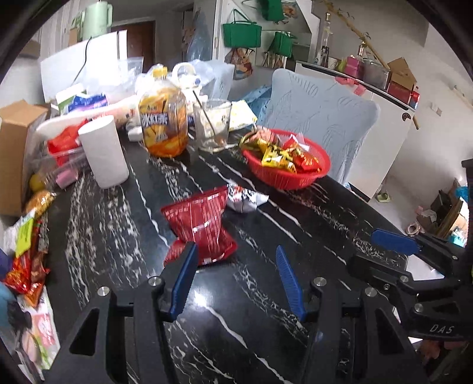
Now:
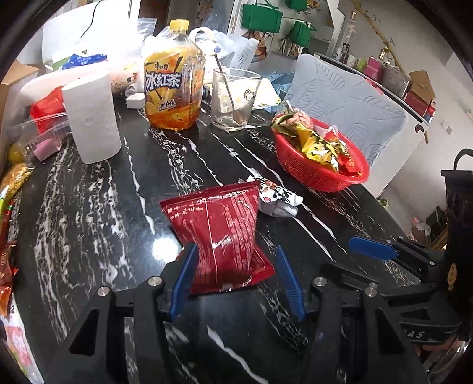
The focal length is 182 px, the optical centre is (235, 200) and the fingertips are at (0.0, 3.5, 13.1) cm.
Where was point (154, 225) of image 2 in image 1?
[158, 226]
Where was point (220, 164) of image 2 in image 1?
[205, 179]
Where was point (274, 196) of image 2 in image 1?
[241, 197]
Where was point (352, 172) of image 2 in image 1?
[309, 170]
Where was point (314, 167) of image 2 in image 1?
[274, 171]
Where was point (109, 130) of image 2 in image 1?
[119, 161]
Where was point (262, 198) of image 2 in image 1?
[232, 199]
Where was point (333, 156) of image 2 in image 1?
[288, 160]
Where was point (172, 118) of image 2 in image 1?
[166, 147]
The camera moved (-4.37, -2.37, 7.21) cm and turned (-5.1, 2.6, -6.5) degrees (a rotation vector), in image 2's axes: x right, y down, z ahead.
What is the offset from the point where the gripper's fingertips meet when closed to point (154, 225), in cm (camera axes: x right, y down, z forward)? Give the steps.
In image 1: (158, 226)
Lens distortion: small
Without the rotation = (158, 226) rotated by (5.1, -2.6, 6.5) degrees = (147, 201)
Shift in y = 201 - 225 = -24 px
Pixels from centre = 201 - 200 = 1 px
Depth = (focal length × move down - pixels from centre × move ahead) / shift = (182 × (-2.37) - 1 × 7.21) / (-24) = (-431.34 - 7.21) / (-24) = -438.55 / (-24) = 18.3 cm
Right of the camera ≈ -8.8 cm
Down from the camera ≈ 2.8 cm
Offset = (right, down, depth) - fingertips = (-8.8, 2.8, 18.3) - (0.0, 3.5, 13.1) = (-8.8, -0.7, 5.2) cm
If I closed now, would that point be between the fingertips? no
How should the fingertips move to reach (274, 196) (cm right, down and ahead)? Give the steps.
In image 1: (241, 197)
Lens distortion: small
Without the rotation = (241, 197) rotated by (5.1, -2.6, 6.5) degrees = (234, 181)
Shift in x = 234 - 274 = -40 px
Pixels from centre = 234 - 235 = -1 px
Depth = (focal length × move right - pixels from centre × move ahead) / shift = (182 × (-4.37) - (-1) × 7.21) / (-40) = (-795.34 - (-7.21)) / (-40) = -788.13 / (-40) = 19.7 cm
Right of the camera = (x - centre x) × depth / focal length = (274 - 235) × 19.7 / 182 = 4.2 cm
Down from the camera = (y - centre y) × depth / focal length = (196 - 200) × 19.7 / 182 = -0.4 cm
Offset = (right, down, depth) - fingertips = (4.2, -0.4, 19.7) - (0.0, 3.5, 13.1) = (4.2, -3.9, 6.6) cm
If I closed now, would that point be between the fingertips? no
